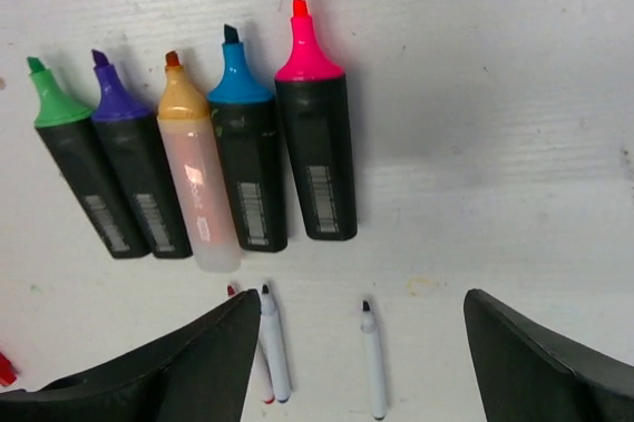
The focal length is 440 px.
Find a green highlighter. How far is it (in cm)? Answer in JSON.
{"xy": [62, 124], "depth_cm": 18.4}
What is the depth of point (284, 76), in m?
0.16
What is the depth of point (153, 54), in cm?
18.2
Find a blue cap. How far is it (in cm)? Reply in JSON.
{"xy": [239, 88], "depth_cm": 16.9}
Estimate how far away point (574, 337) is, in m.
0.22
